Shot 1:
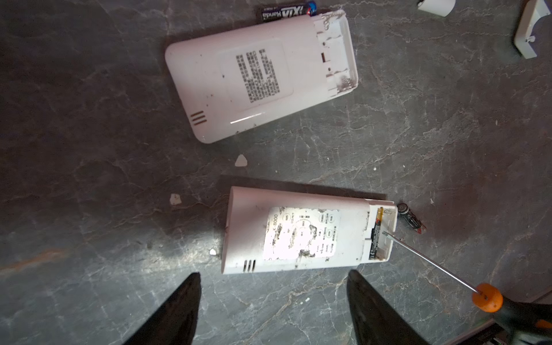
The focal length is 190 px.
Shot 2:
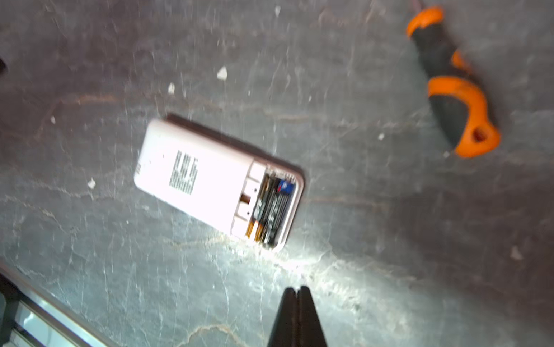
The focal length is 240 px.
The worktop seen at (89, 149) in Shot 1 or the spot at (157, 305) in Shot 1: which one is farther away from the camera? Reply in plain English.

I think the spot at (157, 305) in Shot 1.

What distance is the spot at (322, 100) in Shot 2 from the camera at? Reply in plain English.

Around 16.3 cm.

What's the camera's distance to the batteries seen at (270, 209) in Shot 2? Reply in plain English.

16.5 cm.

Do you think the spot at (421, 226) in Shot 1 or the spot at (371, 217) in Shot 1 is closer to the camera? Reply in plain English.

The spot at (371, 217) in Shot 1 is nearer.

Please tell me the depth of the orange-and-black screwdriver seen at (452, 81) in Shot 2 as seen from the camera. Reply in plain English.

Estimated at 11.8 cm.

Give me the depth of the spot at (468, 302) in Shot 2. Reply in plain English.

Looks like 13.6 cm.

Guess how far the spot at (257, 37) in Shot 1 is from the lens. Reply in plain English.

Approximately 11.6 cm.

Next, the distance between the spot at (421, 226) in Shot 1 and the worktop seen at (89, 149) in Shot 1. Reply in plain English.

Somewhere around 28.4 cm.

